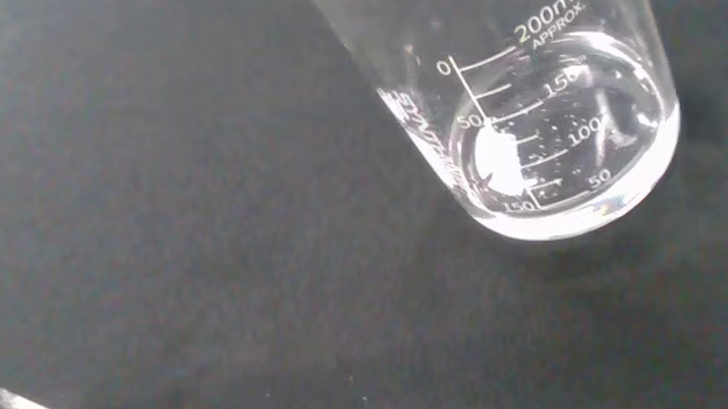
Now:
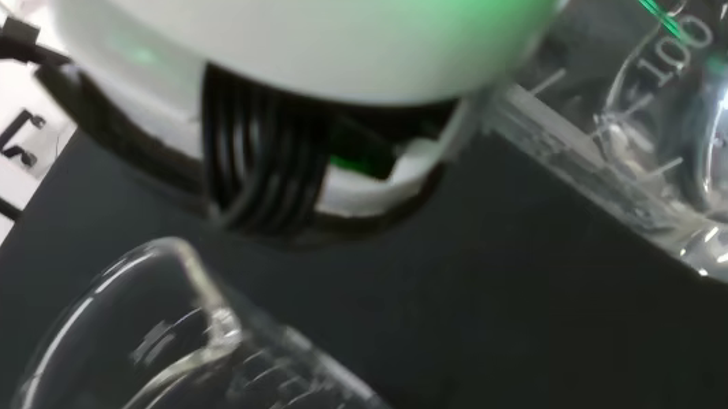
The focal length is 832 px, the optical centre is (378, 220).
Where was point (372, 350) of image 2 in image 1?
[91, 370]
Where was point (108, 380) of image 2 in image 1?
out of view
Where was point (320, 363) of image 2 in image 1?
[13, 408]
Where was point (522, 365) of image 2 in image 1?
[249, 374]
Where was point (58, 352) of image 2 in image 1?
out of view
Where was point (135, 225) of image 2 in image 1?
out of view
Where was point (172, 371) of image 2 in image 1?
out of view
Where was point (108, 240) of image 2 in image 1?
out of view
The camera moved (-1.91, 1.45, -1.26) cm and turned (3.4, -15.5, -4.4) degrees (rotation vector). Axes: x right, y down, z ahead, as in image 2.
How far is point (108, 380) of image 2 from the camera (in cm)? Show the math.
In image 1: out of view, so can't triangulate
Depth by eye ≈ 23.8 cm
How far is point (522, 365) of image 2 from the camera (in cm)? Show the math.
In image 1: (249, 374)
Lens distortion: small
Without the rotation = (249, 374) rotated by (-3.4, 15.5, 4.4) degrees = (462, 423)
Disparity in x = 462 - 522 = -60 px
Pixels from centre = 462 - 378 = 84 px
Depth = (focal length × move right - pixels from centre × move ahead) / disparity = (832 × (-1.91) - 84 × (-1.26)) / (-60) = (-1589.12 - (-105.84)) / (-60) = -1483.28 / (-60) = 24.7 cm
